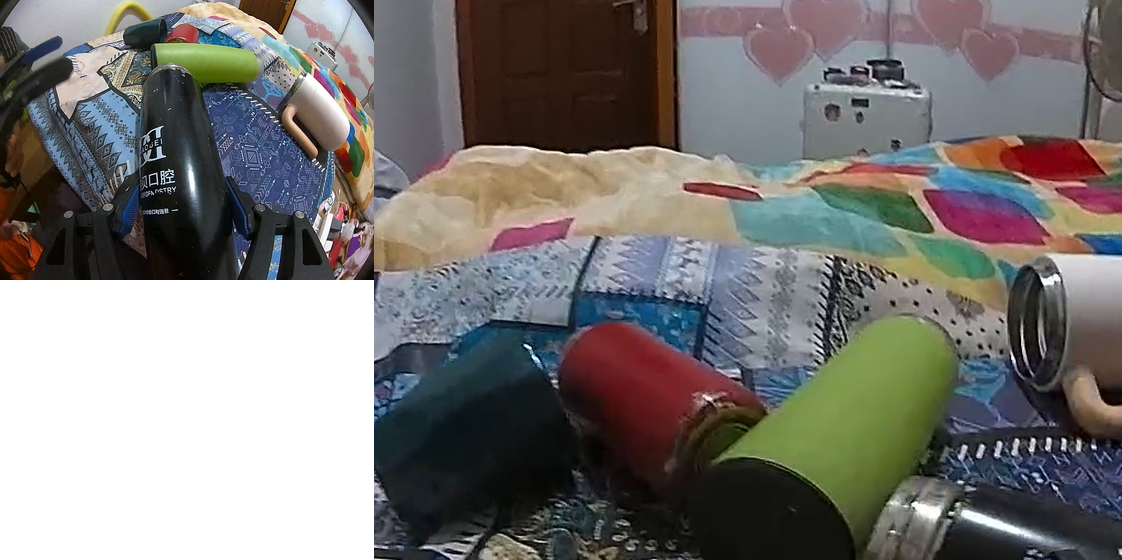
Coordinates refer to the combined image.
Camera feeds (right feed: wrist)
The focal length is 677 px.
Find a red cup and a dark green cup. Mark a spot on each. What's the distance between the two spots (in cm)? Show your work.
Red cup: pixel (655, 414), depth ≈ 27.7 cm
Dark green cup: pixel (470, 436), depth ≈ 27.0 cm
Offset across the image ≈ 8.1 cm
Depth offset = 27.7 − 27.0 = 0.7 cm
Total distance = √(offset across the image² + depth offset²) = √(8.1² + 0.7²) = 8.1 cm
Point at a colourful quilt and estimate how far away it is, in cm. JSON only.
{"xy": [965, 203], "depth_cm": 86.4}
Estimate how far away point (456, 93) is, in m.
2.55
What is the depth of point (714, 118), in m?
2.12
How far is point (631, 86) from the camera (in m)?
2.59
